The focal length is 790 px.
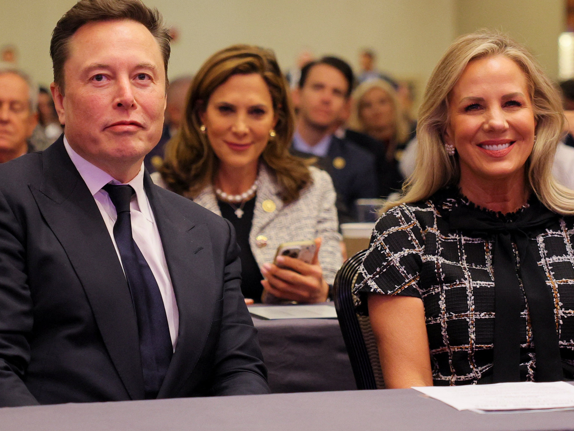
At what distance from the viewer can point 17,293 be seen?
4.89ft

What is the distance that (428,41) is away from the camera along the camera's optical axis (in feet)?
41.2

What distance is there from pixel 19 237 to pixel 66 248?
9 cm

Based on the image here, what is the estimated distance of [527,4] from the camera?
34.7 feet

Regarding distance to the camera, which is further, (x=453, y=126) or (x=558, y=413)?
(x=453, y=126)

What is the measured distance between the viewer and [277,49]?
1205 centimetres

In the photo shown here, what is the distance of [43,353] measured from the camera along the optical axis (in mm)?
1513

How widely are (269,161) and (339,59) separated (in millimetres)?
2739

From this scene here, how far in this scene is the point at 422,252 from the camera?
1947 millimetres

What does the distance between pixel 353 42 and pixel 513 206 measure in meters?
10.6

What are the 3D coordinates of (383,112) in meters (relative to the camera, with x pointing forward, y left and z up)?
(6.99, -0.85, 0.91)

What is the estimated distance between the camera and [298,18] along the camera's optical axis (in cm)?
1211

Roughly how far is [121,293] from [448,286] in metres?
0.80

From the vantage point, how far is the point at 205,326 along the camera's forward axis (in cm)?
168

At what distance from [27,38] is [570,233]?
10.4m

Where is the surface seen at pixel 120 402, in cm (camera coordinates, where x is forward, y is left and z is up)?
(120, 25, -28)

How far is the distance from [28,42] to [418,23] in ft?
19.5

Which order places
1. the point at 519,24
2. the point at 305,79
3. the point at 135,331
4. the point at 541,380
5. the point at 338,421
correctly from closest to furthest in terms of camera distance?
the point at 338,421 → the point at 135,331 → the point at 541,380 → the point at 305,79 → the point at 519,24

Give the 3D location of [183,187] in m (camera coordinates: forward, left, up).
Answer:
(3.12, 0.41, 0.11)

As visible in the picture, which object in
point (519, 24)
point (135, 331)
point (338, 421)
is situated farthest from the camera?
point (519, 24)

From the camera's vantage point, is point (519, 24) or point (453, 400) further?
point (519, 24)

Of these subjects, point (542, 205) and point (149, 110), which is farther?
point (542, 205)

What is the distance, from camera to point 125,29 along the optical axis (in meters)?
1.70
